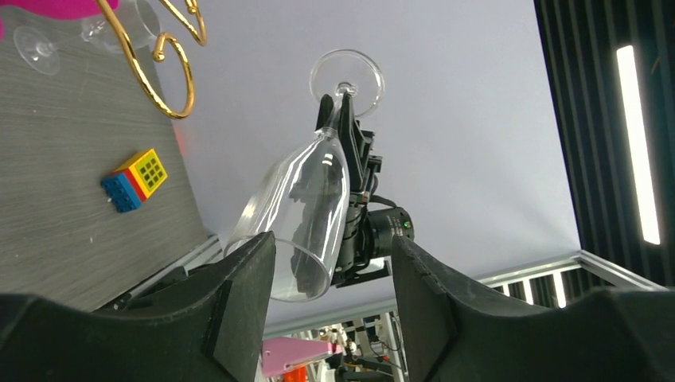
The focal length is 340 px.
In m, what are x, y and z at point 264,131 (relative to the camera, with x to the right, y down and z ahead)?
(-0.184, -0.153, 0.871)

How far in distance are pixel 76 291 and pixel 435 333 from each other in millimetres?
552

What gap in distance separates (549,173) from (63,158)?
39.55 inches

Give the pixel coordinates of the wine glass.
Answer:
[306,207]

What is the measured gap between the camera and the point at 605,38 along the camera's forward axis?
1.960 metres

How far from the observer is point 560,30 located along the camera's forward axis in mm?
2270

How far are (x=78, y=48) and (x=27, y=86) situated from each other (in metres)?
0.154

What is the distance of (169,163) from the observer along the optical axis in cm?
78.7

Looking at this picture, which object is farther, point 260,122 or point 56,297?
point 260,122

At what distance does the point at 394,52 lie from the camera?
0.836 m

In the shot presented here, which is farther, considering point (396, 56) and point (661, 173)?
point (661, 173)

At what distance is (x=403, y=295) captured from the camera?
11.3 cm

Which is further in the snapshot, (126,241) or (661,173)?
(661,173)

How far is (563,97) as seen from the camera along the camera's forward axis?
242.2 centimetres

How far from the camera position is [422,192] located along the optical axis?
0.879 metres

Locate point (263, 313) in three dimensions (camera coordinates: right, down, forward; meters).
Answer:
(-0.026, 0.043, 0.121)

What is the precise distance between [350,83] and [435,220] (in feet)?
2.193

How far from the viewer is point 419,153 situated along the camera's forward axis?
2.840ft
